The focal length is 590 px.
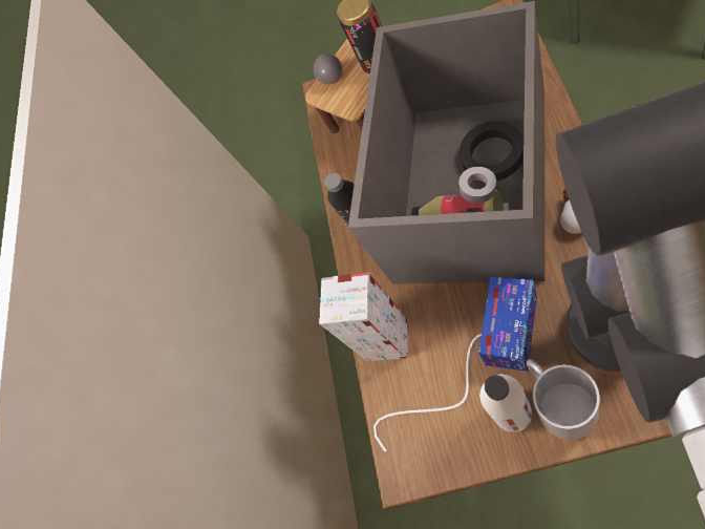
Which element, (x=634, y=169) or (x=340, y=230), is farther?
(x=340, y=230)

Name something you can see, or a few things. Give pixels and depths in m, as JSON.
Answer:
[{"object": "bottle", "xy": [506, 402], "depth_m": 0.748}, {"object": "box", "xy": [363, 317], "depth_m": 0.809}, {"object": "jar", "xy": [360, 28], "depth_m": 0.998}]

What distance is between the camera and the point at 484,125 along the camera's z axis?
107.8cm

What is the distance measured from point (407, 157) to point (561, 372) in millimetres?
496

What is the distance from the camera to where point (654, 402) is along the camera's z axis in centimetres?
50.5

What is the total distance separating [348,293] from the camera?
32.76 inches

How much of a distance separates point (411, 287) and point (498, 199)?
0.690ft

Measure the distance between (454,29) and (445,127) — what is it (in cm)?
21.0

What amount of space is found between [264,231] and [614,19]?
1286mm

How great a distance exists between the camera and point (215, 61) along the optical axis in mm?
2421

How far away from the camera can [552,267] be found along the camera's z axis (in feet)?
3.125

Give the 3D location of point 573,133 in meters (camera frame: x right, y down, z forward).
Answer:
(0.165, -0.098, 0.436)

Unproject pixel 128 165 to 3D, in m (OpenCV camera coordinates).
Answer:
(-0.385, -0.171, 1.039)

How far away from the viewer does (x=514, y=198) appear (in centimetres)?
102.3

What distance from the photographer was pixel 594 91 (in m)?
1.749

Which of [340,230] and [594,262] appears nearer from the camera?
[594,262]

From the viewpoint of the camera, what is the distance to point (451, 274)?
970 millimetres

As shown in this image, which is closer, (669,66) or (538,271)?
(538,271)
